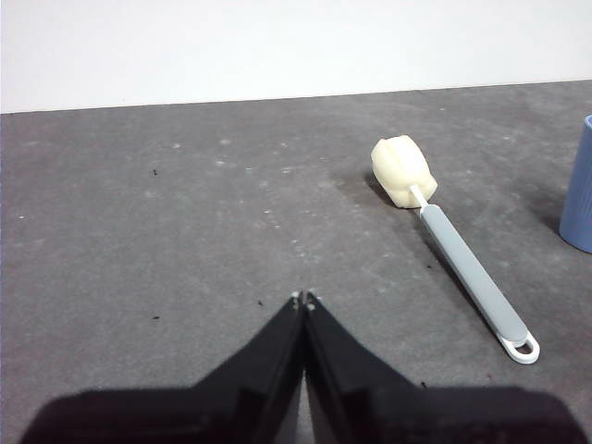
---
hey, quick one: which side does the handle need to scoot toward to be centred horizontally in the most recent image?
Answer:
Left
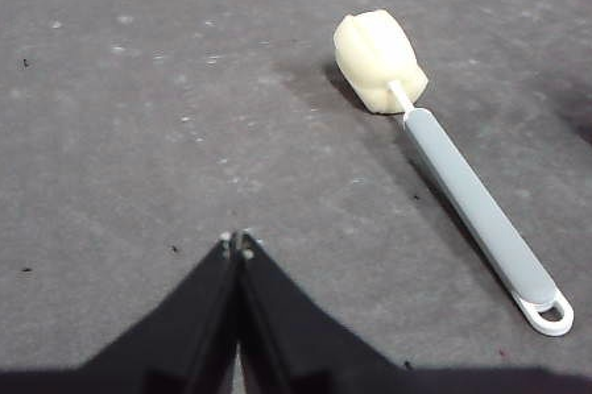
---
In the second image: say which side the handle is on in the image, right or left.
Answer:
Right
